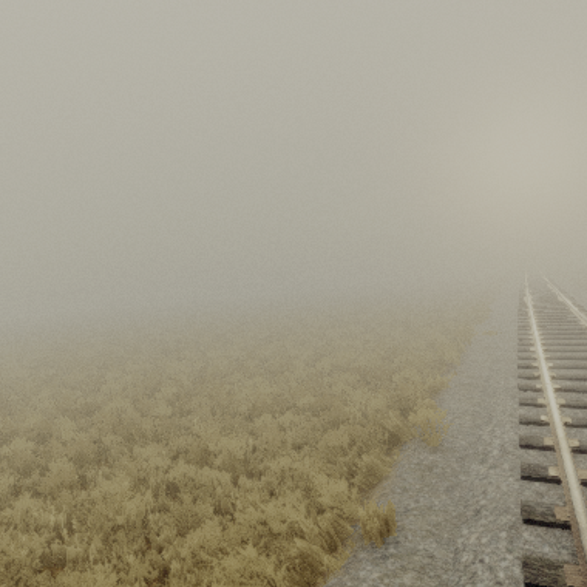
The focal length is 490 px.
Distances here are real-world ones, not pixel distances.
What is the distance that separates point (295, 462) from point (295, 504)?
4.42 ft

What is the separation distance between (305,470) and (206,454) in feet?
6.88

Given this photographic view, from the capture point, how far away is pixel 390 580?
462cm

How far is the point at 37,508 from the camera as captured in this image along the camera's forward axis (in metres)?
6.40

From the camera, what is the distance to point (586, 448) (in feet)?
23.0

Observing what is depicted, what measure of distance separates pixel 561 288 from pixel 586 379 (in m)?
30.0

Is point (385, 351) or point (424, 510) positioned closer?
point (424, 510)

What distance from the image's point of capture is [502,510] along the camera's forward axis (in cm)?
554

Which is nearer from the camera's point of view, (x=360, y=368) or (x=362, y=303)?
(x=360, y=368)

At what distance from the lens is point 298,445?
920 centimetres

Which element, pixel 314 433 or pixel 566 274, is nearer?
pixel 314 433

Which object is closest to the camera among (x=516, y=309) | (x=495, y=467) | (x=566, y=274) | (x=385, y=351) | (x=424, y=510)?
(x=424, y=510)

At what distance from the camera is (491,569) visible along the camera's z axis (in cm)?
455

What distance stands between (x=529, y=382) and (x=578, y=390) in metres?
1.06

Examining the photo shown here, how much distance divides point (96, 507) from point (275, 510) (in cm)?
230

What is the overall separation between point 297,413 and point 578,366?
246 inches

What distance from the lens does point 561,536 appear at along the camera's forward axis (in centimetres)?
502

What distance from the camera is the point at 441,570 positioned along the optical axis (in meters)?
4.76

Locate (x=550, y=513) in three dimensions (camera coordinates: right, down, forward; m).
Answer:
(2.44, 2.14, 5.34)

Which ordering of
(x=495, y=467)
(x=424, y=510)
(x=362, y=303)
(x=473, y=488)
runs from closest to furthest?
(x=424, y=510), (x=473, y=488), (x=495, y=467), (x=362, y=303)

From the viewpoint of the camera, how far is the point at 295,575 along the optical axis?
5106 millimetres

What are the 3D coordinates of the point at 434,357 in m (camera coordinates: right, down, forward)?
(4.26, 2.02, 16.40)

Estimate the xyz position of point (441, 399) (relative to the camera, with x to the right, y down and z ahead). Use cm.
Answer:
(289, 216, 1072)
